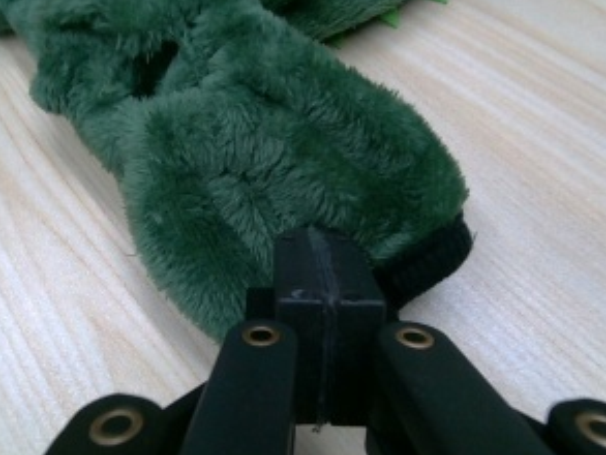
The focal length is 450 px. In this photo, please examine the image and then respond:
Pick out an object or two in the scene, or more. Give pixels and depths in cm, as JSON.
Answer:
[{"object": "green garment", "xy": [282, 145], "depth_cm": 8.9}]

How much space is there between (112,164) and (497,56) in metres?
0.122

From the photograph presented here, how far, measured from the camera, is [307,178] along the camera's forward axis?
8.9 centimetres

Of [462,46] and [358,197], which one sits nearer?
[358,197]

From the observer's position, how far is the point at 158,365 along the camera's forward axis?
109 millimetres

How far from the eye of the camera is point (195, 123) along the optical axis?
0.089m

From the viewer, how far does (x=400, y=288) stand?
3.49 inches

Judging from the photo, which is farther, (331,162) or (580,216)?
(580,216)

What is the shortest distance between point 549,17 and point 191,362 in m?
0.156

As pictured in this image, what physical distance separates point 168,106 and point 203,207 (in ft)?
0.073

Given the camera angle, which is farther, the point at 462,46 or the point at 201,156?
the point at 462,46

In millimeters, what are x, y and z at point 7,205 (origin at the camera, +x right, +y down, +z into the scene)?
(-88, -6, 126)

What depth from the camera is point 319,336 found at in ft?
0.242

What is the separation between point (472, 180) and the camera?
5.12 inches

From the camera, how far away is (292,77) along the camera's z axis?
0.292ft

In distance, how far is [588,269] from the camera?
12.0 centimetres

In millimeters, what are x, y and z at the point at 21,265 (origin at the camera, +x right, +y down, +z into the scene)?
(-78, 11, 119)

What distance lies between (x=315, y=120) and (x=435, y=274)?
0.125 ft
